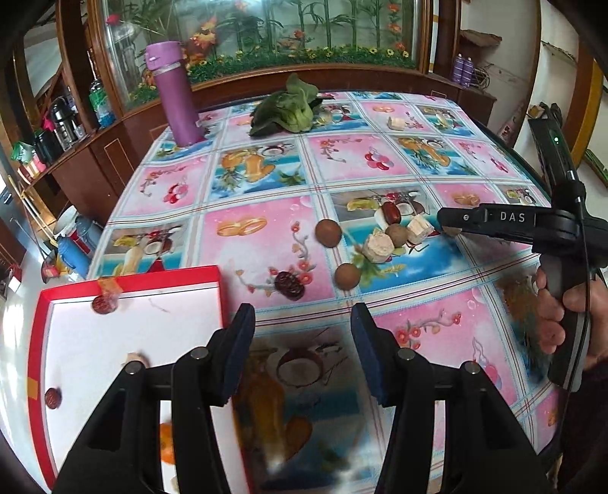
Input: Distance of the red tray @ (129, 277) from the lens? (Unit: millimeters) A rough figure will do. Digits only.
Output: 166
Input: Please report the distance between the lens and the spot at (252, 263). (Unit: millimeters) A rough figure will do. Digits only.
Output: 213
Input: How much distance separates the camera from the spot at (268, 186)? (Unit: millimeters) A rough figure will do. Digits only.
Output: 278
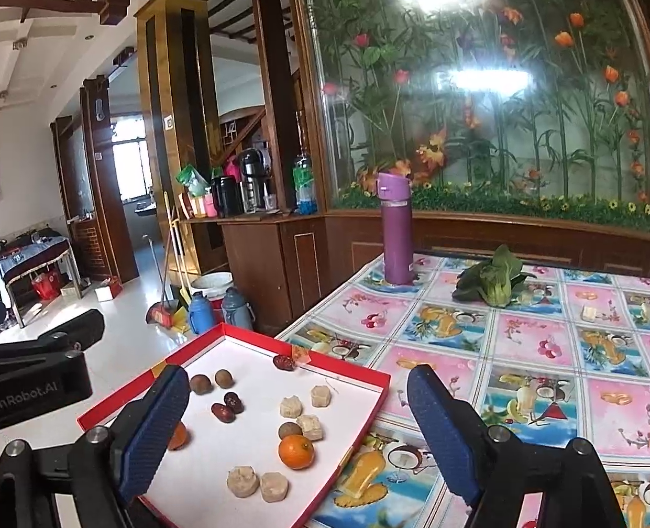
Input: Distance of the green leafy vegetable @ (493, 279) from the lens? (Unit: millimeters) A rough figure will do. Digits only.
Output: 491
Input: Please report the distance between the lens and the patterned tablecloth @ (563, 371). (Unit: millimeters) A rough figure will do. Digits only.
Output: 324
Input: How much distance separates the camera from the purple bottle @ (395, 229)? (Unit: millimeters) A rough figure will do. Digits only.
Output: 624
